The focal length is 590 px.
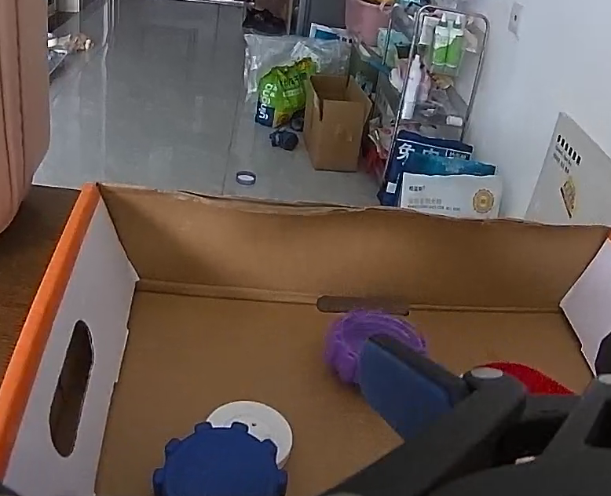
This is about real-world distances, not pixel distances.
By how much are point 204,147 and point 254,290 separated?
6.374 feet

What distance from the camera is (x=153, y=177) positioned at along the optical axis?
197.0 centimetres

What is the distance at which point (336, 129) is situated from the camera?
206.4 centimetres

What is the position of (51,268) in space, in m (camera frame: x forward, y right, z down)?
(0.226, -0.104, 0.009)

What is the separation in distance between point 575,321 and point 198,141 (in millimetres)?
2017

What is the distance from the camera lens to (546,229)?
1.120ft

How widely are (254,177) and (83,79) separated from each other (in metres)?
1.178

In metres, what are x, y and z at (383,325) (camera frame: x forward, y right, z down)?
(0.309, 0.042, 0.041)

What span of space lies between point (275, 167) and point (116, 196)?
6.127ft

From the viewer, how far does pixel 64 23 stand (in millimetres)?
3221

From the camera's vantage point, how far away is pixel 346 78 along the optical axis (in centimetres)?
224.4

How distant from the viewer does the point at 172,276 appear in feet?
1.076

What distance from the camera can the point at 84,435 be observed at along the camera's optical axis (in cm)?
22.0

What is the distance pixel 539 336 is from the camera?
1.174 feet

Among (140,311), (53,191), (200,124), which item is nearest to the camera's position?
(140,311)

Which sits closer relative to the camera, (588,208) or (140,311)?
(140,311)

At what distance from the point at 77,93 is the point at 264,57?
2.853 feet

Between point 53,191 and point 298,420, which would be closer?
point 298,420

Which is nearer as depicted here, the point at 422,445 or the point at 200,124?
the point at 422,445

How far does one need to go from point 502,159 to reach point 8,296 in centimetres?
154.1

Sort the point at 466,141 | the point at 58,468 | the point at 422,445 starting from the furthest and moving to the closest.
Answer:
the point at 466,141 > the point at 58,468 > the point at 422,445

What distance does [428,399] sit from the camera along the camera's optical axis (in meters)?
0.110

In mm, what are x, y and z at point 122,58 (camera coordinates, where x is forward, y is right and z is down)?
(2924, -957, -1018)
